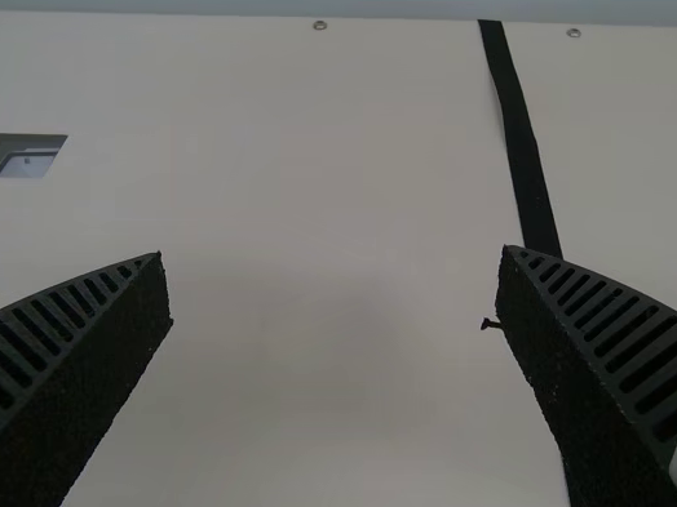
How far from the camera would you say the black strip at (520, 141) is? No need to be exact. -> Somewhere near 40 centimetres.
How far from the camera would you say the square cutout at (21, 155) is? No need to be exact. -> Somewhere near 41 centimetres.
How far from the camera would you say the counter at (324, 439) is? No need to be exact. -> Somewhere near 26 centimetres.
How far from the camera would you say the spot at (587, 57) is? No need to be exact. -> Somewhere near 47 centimetres.
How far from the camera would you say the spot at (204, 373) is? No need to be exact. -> Somewhere near 29 centimetres.
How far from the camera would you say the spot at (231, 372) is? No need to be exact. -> Somewhere near 29 centimetres.
